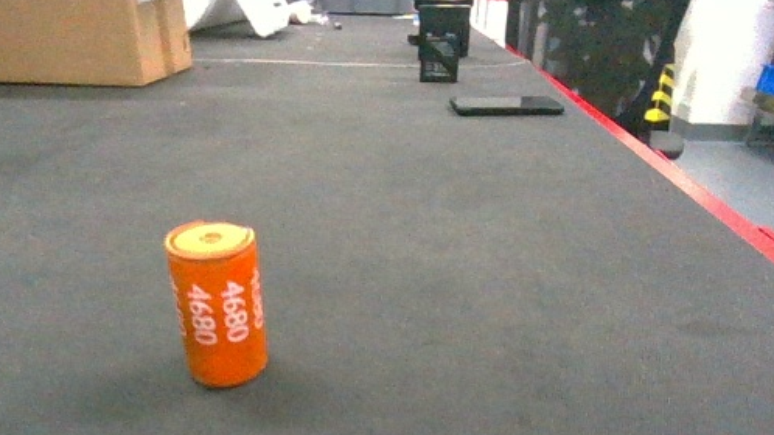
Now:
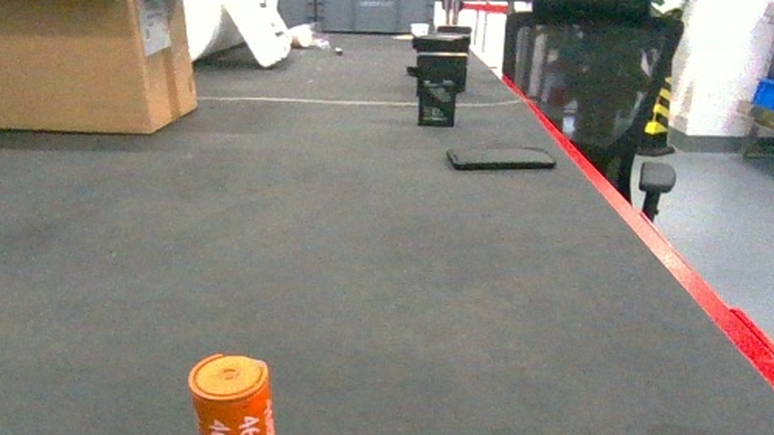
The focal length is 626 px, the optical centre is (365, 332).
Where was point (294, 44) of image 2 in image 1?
[293, 20]
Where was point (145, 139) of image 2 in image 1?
[136, 90]
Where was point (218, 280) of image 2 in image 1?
[207, 201]
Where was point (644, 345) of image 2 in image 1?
[667, 257]
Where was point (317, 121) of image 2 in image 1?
[316, 78]
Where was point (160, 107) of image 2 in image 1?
[153, 60]
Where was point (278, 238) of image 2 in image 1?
[273, 168]
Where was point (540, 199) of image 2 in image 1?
[548, 139]
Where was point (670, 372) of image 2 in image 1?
[698, 280]
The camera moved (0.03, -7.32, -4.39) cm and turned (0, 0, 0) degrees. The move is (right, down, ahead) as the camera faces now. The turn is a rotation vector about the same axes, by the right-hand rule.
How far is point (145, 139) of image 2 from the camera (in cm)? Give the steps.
In image 1: (136, 90)
Lens distortion: small
With the camera's turn undone = (136, 90) rotated by (0, 0, 0) degrees = (136, 90)
Disparity in y = 90 − 139 = -49 px
Pixels from centre = 90 − 332 = -242 px
Depth = (focal length × move down − pixels from centre × move ahead) / disparity = (626 × (-7.32) − (-242) × (-4.39)) / (-49) = (-4582.32 − 1062.38) / (-49) = -5644.7 / (-49) = 115.2 cm
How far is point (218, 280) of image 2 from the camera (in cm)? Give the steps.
In image 1: (207, 201)
Lens distortion: small
With the camera's turn undone = (207, 201) rotated by (0, 0, 0) degrees = (207, 201)
Disparity in y = 201 − 280 = -79 px
Pixels from centre = 201 − 332 = -131 px
Depth = (focal length × move down − pixels from centre × move ahead) / disparity = (626 × (-7.32) − (-131) × (-4.39)) / (-79) = (-4582.32 − 575.09) / (-79) = -5157.41 / (-79) = 65.3 cm
